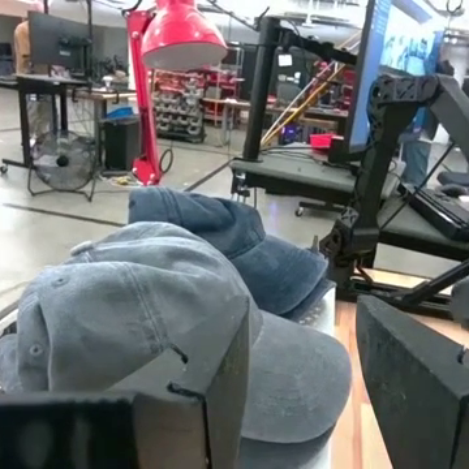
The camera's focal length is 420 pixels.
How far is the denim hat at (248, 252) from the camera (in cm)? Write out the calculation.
True size ≈ 18.5 cm
Edge pixels: (150, 188), (320, 299)
Size in pixels = √((320 - 150)² + (299 - 188)²) = 203 px
Distance = focal length · true size / size in pixels = 420 · 18.5 / 203 = 38.3 cm
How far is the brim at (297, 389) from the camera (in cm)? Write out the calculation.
True size ≈ 6.8 cm
Edge pixels: (293, 441), (302, 326)
Size in pixels = √((302 - 293)² + (441 - 326)²) = 115 px
Distance = focal length · true size / size in pixels = 420 · 6.8 / 115 = 24.8 cm
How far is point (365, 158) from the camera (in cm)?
72.0
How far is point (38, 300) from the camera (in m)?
0.21
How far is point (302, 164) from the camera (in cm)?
123.1
